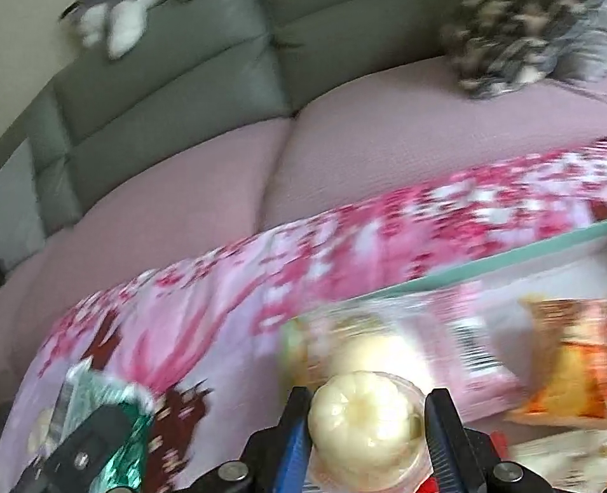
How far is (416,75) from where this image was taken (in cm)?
71.2

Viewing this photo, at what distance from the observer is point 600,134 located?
0.375 m

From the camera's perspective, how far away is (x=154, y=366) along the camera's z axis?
1.243 feet

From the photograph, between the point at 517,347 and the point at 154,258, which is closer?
the point at 517,347

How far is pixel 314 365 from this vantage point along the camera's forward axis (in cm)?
22.9

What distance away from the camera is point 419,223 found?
14.54 inches

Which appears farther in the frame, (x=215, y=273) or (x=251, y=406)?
(x=215, y=273)

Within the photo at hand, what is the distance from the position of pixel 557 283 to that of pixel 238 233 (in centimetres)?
44.3

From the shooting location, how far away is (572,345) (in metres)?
0.169

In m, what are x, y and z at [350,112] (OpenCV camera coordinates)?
(0.080, -0.251, 0.694)

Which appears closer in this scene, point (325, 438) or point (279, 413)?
point (325, 438)

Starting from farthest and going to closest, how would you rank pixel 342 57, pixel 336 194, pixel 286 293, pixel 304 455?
pixel 342 57, pixel 336 194, pixel 286 293, pixel 304 455

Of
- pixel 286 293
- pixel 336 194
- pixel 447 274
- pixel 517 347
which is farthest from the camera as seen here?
pixel 336 194

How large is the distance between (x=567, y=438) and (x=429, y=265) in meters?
0.189

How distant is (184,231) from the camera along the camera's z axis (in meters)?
0.630

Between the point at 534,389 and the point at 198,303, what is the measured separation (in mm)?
344

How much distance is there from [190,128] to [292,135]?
14.55 inches

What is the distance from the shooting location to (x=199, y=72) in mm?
1000

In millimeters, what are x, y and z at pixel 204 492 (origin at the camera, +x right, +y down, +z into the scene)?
(-22, 48, 66)

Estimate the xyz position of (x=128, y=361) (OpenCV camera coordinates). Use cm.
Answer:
(-20.2, 12.2, 39.6)

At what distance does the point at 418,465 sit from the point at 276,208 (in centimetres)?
47.9

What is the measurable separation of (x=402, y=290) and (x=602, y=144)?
0.327m

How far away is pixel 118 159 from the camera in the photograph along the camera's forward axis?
108.7 cm
